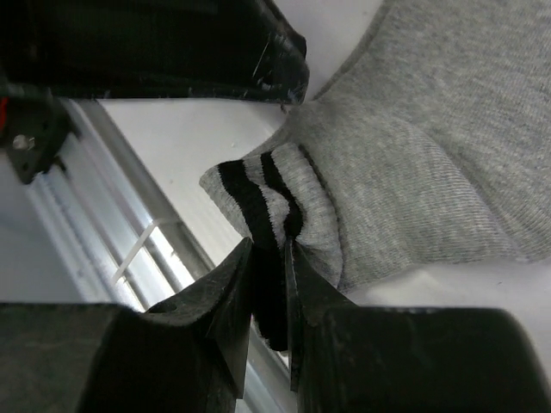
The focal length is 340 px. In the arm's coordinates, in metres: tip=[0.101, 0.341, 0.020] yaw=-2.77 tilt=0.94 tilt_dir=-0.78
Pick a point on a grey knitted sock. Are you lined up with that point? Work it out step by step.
Grey knitted sock: at (425, 141)
Where the gripper would land if lowered straight down: (276, 245)
Error right in the picture ≈ 0.064 m
Error up in the picture ≈ 0.042 m
Picture right, in the arm's axes = (cos(yaw), sin(yaw)) = (cos(-2.77), sin(-2.77)) = (-0.932, -0.363)
Picture up, in the arm's axes = (-sin(yaw), cos(yaw)) = (0.363, -0.932)
Move = error right * picture right + error up * picture up = 0.064 * (-0.932, -0.363) + 0.042 * (0.363, -0.932) = (-0.044, -0.062) m
Goal = tip + move = (0.101, 0.341) + (-0.044, -0.062) = (0.057, 0.279) m
Length of the move = sqrt((-0.044)^2 + (-0.062)^2) = 0.076 m
Lined up (within 0.02 m)? 0.076 >= 0.02, so no
